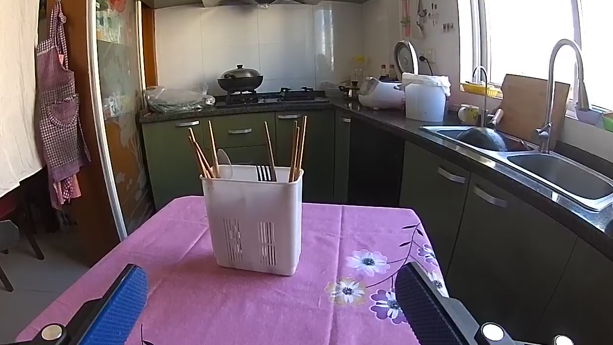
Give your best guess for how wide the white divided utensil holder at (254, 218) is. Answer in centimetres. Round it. 14
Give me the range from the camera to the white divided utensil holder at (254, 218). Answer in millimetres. 432
